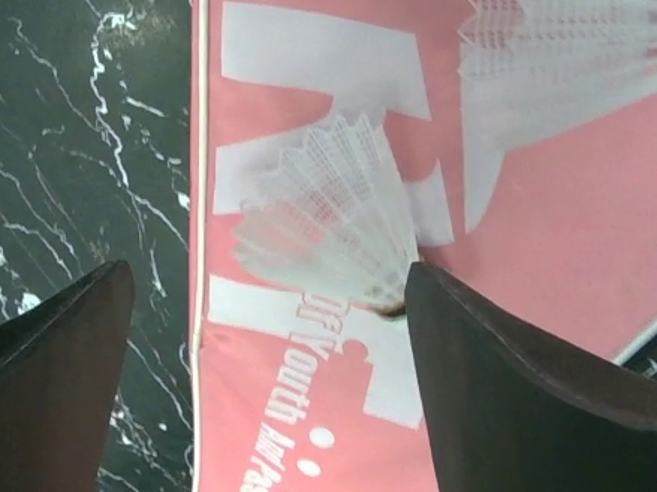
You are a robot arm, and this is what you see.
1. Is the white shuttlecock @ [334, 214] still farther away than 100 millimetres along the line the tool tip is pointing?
No
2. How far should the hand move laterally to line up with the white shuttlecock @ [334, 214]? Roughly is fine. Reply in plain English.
Centering the tool tip on the white shuttlecock @ [334, 214] calls for a sideways translation of 2 centimetres right.
